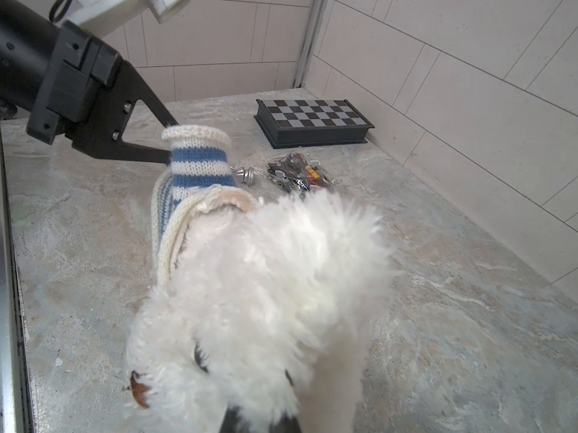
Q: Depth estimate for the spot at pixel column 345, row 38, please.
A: ~738 mm
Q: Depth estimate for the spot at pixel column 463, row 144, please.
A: ~599 mm
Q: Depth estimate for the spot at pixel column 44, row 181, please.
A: ~374 mm
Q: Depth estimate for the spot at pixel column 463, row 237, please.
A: ~545 mm
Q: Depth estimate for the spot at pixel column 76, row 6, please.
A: ~175 mm
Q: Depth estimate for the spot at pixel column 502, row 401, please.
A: ~348 mm
